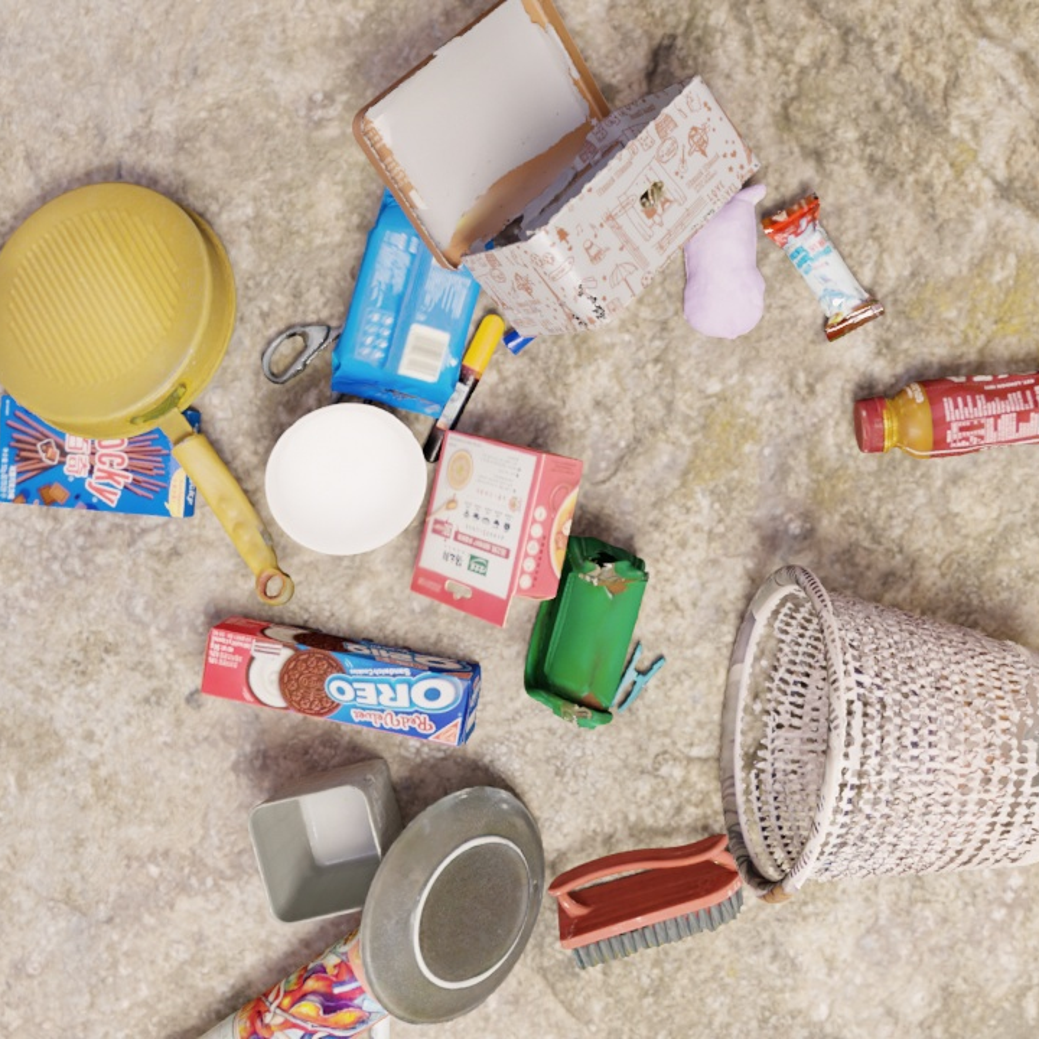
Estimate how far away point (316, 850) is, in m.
0.946
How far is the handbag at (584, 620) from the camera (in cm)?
96.0
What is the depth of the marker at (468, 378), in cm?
101.2
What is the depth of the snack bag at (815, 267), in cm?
97.1
